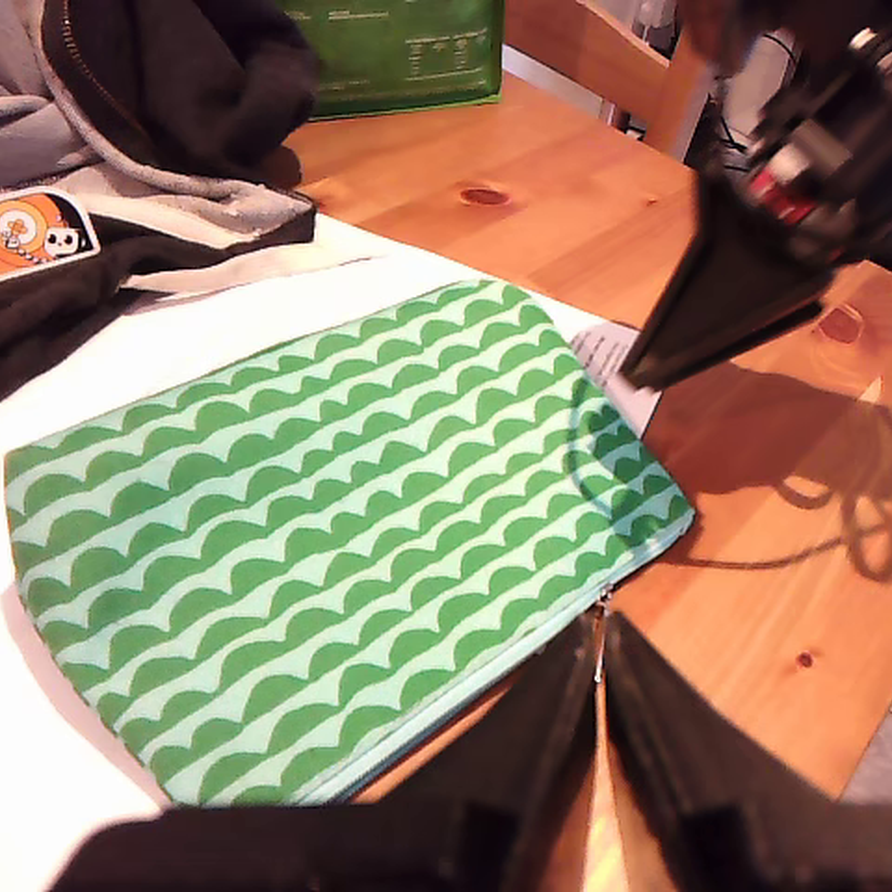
The green wave-patterned zip pouch @ (318,504) — real length? Reply in plain English.
Answer:
In real life, the green wave-patterned zip pouch @ (318,504) is about 218 mm long.
Depth estimate for the green wave-patterned zip pouch @ (318,504), please. Reply in plain English.
Answer:
The green wave-patterned zip pouch @ (318,504) lies at roughly 295 mm from the camera.
I'm curious how wide the green wave-patterned zip pouch @ (318,504) is. Reply in plain English.
Answer:
The width across the green wave-patterned zip pouch @ (318,504) works out to 145 mm.
